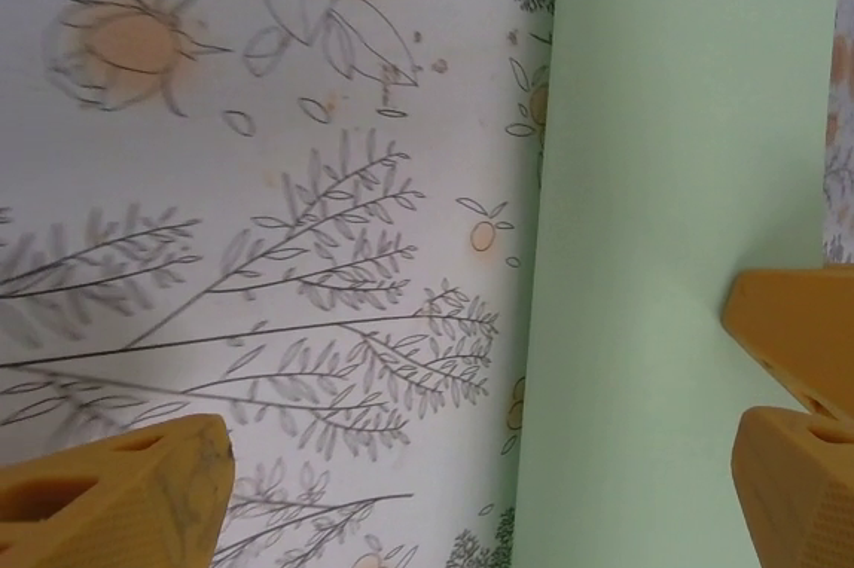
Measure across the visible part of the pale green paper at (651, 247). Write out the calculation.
True size ≈ 7.3 cm
Opposite edges: (539, 239), (821, 261)
Size in pixels = √((821 − 539)² + (261 − 239)²) = 283 px
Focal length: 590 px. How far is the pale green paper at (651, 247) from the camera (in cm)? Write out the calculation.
Depth = focal length × true size / size in pixels = 590 × 7.3 / 283 = 15.2 cm
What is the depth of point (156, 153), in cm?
10.0
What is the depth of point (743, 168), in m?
0.142
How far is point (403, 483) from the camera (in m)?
0.149
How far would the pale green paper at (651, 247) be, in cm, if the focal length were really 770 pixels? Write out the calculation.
Depth = focal length × true size / size in pixels = 770 × 7.3 / 283 = 19.9 cm
